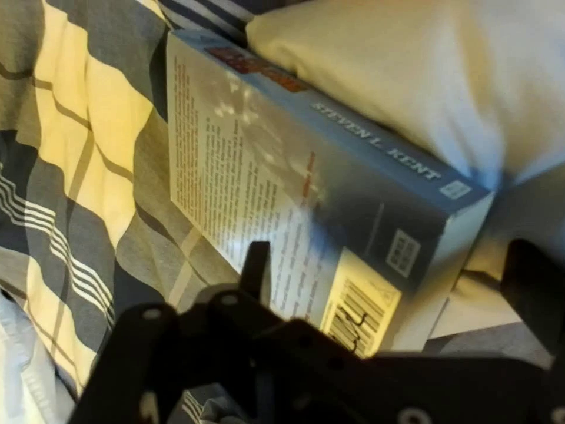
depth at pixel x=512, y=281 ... 148 millimeters.
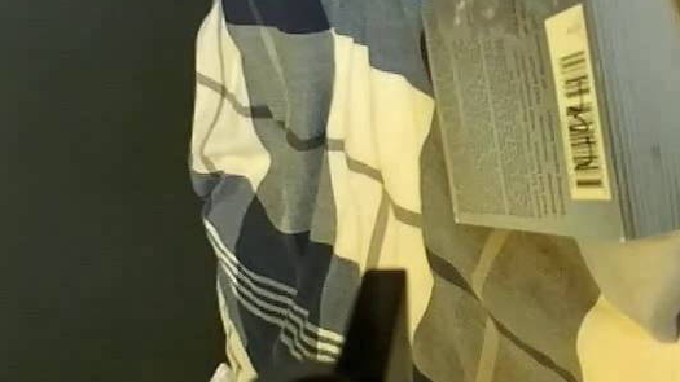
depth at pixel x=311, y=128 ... 657 millimeters.
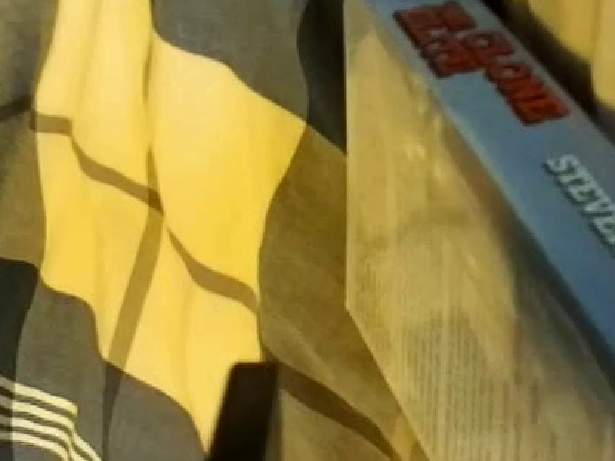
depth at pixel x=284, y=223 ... 345 millimeters.
